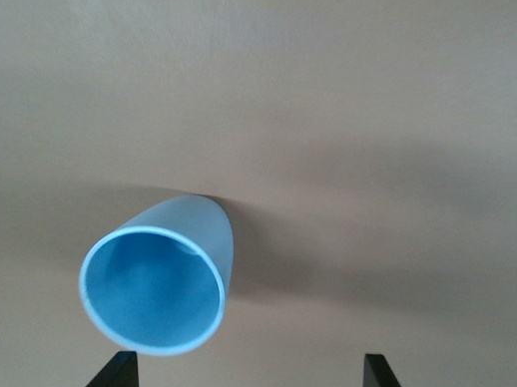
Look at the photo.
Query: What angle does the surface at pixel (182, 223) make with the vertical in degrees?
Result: Roughly 6 deg.
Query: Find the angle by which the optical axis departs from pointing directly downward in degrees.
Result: Roughly 16 deg.
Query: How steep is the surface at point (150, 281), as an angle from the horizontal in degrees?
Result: Roughly 83 deg.
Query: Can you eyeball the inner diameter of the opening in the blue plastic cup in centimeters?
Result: Roughly 7.2 cm.
